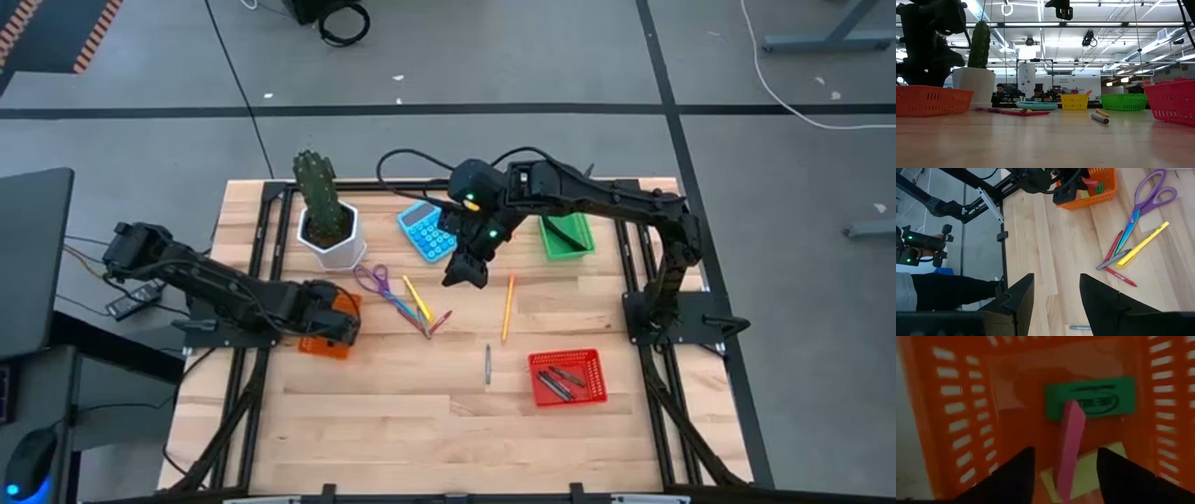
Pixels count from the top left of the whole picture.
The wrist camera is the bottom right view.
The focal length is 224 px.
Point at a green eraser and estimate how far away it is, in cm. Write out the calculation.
Location: (1090, 398)
Edge pixels: (1045, 403), (1135, 394)
Size in pixels = √((1135 − 1045)² + (403 − 394)²) = 90 px
Actual size ≈ 5.0 cm
Distance = focal length × actual size / size in pixels = 224 × 5.0 / 90 = 12.4 cm
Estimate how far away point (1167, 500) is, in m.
0.058
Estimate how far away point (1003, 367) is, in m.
0.123
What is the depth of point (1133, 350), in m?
0.126
